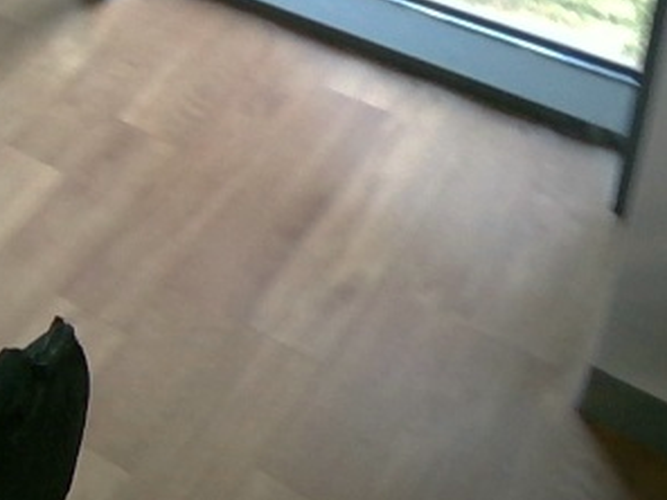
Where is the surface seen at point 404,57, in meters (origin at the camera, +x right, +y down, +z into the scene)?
(0.090, -0.244, 1.122)

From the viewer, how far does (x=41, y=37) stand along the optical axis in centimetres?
125.8

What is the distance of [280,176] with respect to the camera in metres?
1.072

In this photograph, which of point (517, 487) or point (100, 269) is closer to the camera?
point (517, 487)

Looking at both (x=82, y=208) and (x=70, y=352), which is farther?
(x=82, y=208)

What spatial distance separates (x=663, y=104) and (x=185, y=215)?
687 mm

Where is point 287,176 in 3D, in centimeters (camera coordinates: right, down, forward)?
(-5.4, -8.8, 107.1)

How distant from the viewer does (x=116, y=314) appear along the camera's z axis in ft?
3.288

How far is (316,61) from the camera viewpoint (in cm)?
116.2

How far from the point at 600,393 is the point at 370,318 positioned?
0.247 m

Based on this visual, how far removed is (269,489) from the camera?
87.7 cm

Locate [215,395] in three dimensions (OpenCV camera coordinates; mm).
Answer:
(-119, 146, 935)

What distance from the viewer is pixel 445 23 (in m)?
1.134

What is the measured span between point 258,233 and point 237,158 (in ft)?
0.374

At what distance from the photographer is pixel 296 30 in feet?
3.933

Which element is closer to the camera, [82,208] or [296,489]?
[296,489]

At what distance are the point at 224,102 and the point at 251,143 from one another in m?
0.081

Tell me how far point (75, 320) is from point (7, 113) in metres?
0.348

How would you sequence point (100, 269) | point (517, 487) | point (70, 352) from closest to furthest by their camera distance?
point (70, 352) → point (517, 487) → point (100, 269)

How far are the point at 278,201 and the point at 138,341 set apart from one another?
22.3cm

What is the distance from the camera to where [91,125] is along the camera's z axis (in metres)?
1.157

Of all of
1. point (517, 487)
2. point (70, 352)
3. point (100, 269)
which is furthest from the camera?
point (100, 269)

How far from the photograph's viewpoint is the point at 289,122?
111.5cm
